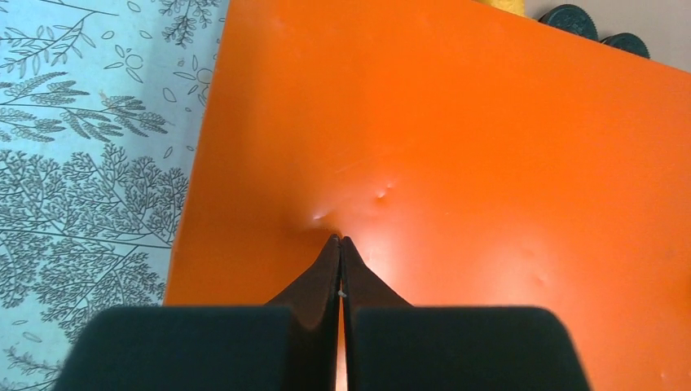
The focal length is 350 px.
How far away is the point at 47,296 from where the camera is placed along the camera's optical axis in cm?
18.0

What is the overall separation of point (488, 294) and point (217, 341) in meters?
0.151

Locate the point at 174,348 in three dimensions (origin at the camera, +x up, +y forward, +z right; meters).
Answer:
(-0.013, 0.031, -0.015)

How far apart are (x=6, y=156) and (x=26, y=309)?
7.8cm

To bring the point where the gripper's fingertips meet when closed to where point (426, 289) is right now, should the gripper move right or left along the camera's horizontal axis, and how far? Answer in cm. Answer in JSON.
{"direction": "right", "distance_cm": 3.7}

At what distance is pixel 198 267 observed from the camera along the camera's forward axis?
133 millimetres

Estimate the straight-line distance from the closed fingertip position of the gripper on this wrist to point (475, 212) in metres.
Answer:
0.062

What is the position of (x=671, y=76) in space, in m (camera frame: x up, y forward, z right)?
(0.066, 0.186, 0.174)

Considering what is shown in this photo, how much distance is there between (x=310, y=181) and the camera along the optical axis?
145mm

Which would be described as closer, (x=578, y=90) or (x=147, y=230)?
(x=578, y=90)

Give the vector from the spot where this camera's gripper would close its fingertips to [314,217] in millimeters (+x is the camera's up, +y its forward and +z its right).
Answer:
(11, -5, -11)

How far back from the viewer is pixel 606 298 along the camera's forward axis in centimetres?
17.2

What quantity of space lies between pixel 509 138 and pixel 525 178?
20mm

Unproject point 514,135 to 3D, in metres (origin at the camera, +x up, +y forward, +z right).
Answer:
(0.030, 0.163, 0.078)

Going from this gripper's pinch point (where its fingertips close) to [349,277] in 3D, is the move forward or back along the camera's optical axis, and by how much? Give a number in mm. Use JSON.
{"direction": "back", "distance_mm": 52}

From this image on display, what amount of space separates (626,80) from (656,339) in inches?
5.32

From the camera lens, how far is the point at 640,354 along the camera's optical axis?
17.8 centimetres

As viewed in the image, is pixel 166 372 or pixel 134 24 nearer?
pixel 166 372

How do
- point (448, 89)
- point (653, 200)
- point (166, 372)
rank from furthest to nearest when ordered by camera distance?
point (653, 200) → point (448, 89) → point (166, 372)

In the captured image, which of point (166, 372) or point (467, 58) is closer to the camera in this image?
point (166, 372)

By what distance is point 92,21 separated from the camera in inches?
7.18

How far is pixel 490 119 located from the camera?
161 millimetres

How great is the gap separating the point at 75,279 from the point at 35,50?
11.9cm

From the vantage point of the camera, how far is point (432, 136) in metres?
0.156

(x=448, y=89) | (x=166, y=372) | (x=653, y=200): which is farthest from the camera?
(x=653, y=200)

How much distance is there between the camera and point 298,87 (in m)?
0.146

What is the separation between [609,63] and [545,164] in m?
0.066
